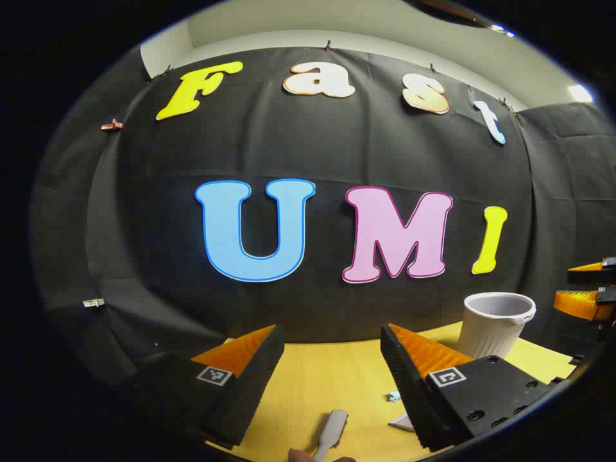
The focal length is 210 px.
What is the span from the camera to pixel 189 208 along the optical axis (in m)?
0.496

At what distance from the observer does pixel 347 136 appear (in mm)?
510

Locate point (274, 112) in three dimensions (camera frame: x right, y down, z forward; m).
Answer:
(-0.110, -0.396, 0.511)

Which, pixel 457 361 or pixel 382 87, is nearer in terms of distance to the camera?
pixel 457 361

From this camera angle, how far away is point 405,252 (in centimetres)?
50.4

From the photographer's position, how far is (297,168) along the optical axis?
0.507m

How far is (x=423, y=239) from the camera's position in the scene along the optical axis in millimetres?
501

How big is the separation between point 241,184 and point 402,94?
639 millimetres

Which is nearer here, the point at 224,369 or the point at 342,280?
the point at 224,369

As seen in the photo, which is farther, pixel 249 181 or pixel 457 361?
pixel 249 181

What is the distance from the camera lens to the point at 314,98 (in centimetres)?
52.1

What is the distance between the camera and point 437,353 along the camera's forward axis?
75 mm

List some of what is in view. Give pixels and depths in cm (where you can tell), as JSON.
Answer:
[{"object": "desk", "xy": [321, 378], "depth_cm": 43.0}, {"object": "pale handle", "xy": [333, 432]}]

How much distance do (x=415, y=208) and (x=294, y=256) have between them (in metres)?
0.352

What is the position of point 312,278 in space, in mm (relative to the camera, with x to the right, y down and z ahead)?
(9, 137, 513)

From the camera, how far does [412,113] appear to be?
508 millimetres

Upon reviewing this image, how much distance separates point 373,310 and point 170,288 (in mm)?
630

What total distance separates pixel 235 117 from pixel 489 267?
1.025 meters
